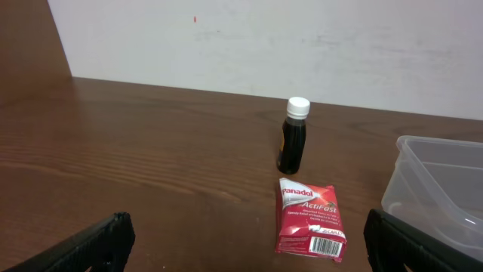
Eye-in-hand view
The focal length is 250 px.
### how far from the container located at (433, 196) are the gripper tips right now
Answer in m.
About 0.218 m

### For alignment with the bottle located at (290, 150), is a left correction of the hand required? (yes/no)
No

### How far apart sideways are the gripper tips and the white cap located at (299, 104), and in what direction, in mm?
Right 73 mm

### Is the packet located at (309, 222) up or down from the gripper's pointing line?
Down

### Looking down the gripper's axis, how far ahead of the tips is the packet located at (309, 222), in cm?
About 11.8 cm

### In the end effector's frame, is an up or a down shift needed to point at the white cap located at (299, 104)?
Down

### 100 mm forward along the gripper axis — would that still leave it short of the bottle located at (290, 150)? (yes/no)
Yes

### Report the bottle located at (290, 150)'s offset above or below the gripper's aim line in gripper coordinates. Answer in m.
Down 0.098 m

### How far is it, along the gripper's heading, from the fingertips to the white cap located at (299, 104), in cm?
About 23.4 cm

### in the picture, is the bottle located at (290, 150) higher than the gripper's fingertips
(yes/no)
Yes

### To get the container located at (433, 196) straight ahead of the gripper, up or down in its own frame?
Down

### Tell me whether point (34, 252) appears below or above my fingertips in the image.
Below

